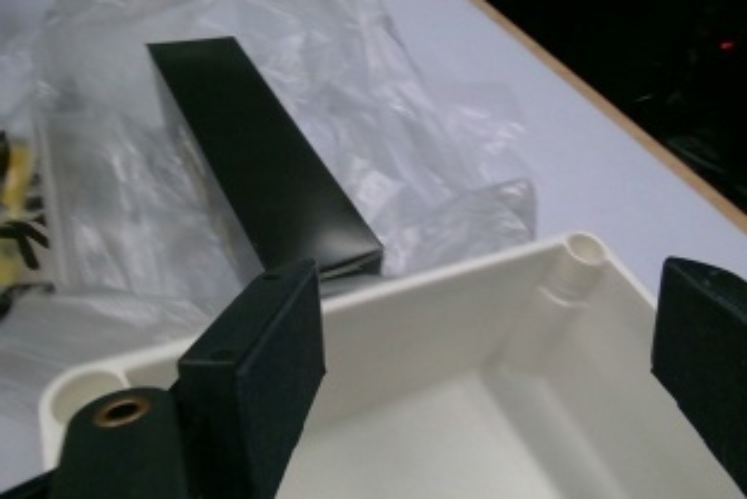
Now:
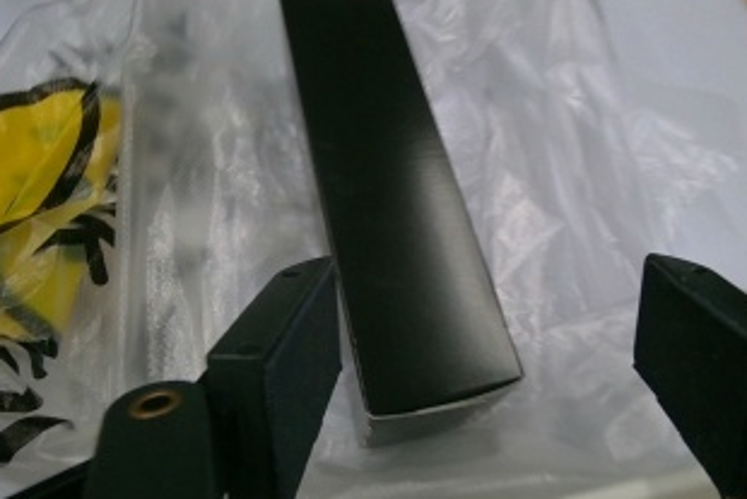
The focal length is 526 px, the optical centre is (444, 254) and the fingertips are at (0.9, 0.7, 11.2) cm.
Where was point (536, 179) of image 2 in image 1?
[379, 159]
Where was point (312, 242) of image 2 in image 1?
[209, 230]
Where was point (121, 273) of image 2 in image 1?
[58, 257]
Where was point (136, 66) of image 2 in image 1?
[43, 105]
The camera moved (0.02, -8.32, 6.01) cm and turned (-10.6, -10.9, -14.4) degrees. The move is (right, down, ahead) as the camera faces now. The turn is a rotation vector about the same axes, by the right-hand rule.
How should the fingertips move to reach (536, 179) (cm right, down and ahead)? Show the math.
Match in image 1: (379, 159)
Lens distortion: small
With the camera's turn undone = (379, 159) rotated by (10.6, 10.9, 14.4) degrees = (518, 53)
Parallax in y = 53 - 179 = -126 px
Pixels from centre = 53 - 254 = -201 px
Depth = (focal length × move down - pixels from centre × move ahead) / parallax = (526 × (-8.32) - (-201) × 6.01) / (-126) = (-4376.32 - (-1208.01)) / (-126) = -3168.31 / (-126) = 25.1 cm
Right of the camera = (x - centre x) × depth / focal length = (536 - 444) × 25.1 / 526 = 4.4 cm
Down from the camera = (y - centre y) × depth / focal length = (179 - 254) × 25.1 / 526 = -3.6 cm
Offset = (right, down, depth) - fingertips = (4.4, -3.6, 25.1) - (0.9, 0.7, 11.2) = (3.5, -4.3, 13.9) cm
Between the fingers? no
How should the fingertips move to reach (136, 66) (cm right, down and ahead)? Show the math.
Match in image 1: (43, 105)
Lens distortion: small
With the camera's turn undone = (43, 105) rotated by (10.6, 10.9, 14.4) degrees = (214, -66)
Parallax in y = -66 - 66 = -132 px
Pixels from centre = -66 - 254 = -320 px
Depth = (focal length × move down - pixels from centre × move ahead) / parallax = (526 × (-8.32) - (-320) × 6.01) / (-132) = (-4376.32 - (-1923.2)) / (-132) = -2453.12 / (-132) = 18.6 cm
Right of the camera = (x - centre x) × depth / focal length = (136 - 444) × 18.6 / 526 = -10.9 cm
Down from the camera = (y - centre y) × depth / focal length = (66 - 254) × 18.6 / 526 = -6.6 cm
Offset = (right, down, depth) - fingertips = (-10.9, -6.6, 18.6) - (0.9, 0.7, 11.2) = (-11.8, -7.3, 7.4) cm
Between the fingers? no
